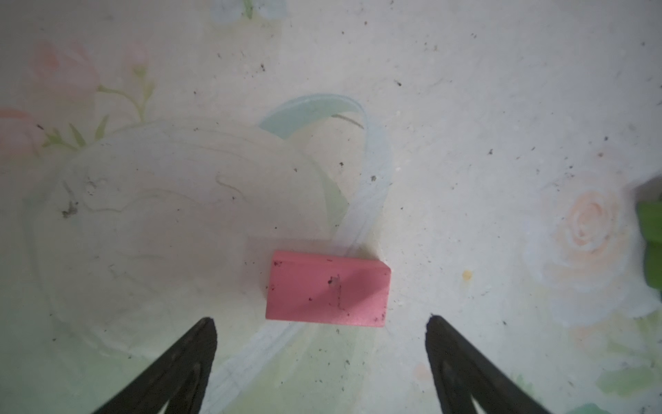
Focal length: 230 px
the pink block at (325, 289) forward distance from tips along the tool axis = 23 mm.
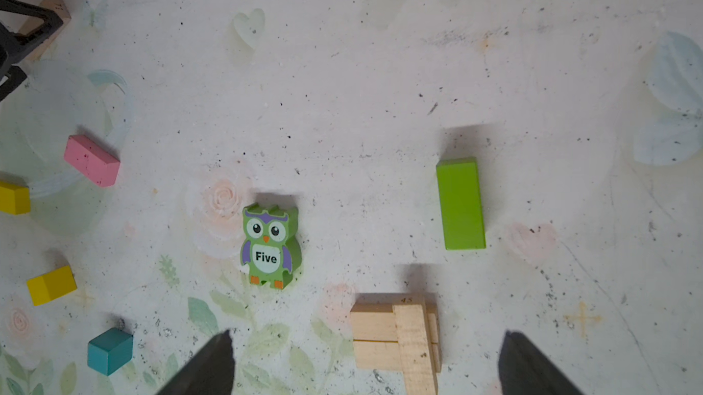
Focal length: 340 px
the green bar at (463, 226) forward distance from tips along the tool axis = 140 mm.
